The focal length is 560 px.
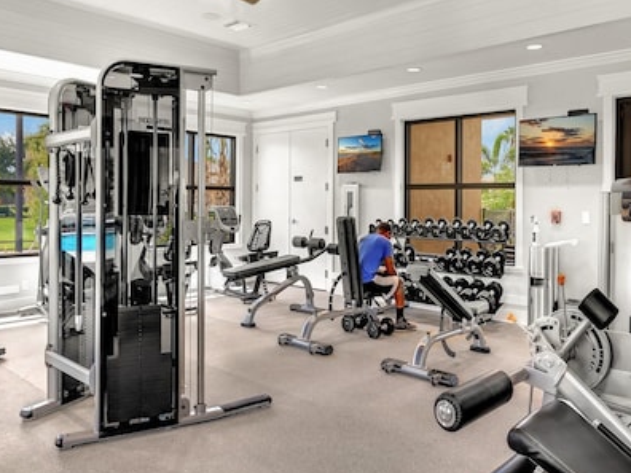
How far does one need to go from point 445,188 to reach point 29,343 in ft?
15.2

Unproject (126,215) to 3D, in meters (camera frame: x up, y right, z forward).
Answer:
(0.13, -1.07, 3.31)

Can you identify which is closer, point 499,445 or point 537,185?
point 499,445

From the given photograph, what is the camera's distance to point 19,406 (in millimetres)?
3810

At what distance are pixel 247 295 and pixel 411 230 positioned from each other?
2228 millimetres

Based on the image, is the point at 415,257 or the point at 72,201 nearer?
the point at 72,201

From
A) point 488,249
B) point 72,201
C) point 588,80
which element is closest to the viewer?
point 72,201

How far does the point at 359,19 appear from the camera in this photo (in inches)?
223

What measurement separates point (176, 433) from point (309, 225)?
5.10 metres

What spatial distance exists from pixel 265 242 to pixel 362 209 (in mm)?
1405

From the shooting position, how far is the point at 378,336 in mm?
5355

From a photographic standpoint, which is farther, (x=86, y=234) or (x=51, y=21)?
(x=51, y=21)

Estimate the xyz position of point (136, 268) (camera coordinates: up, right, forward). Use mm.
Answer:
(-174, -1020, 3359)

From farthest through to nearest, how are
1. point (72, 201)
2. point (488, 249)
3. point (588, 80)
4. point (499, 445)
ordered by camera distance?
1. point (488, 249)
2. point (588, 80)
3. point (72, 201)
4. point (499, 445)

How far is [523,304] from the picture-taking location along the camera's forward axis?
19.4 feet

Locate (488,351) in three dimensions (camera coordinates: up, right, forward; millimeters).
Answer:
(-969, 1479, 4754)

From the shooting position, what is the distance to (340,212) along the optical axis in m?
7.77

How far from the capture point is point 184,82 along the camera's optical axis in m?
3.28

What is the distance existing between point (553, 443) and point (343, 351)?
356cm

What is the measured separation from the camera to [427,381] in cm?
405

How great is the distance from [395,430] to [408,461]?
0.37 meters

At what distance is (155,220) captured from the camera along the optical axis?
3.32m

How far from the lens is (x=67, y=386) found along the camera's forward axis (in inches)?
152
